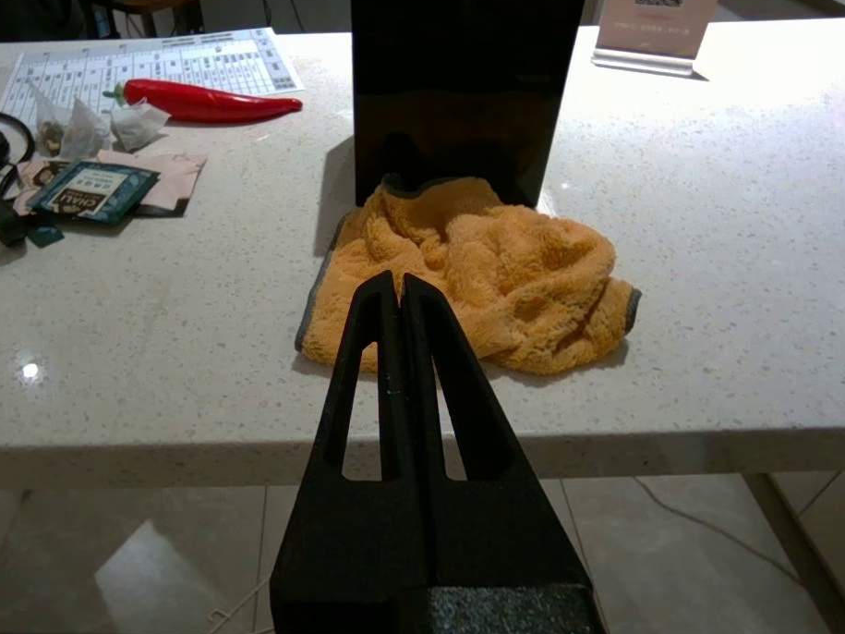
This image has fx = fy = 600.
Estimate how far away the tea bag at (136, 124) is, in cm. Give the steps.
Actual size ≈ 4.9 cm
Edges: (115, 135), (163, 111)
Size in the image = √((163 - 115)² + (135 - 111)²) = 54 px
Depth = focal length × actual size / size in the image = 600 × 4.9 / 54 = 54.4 cm
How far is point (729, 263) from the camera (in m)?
0.389
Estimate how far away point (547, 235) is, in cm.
35.3
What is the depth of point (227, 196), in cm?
46.6
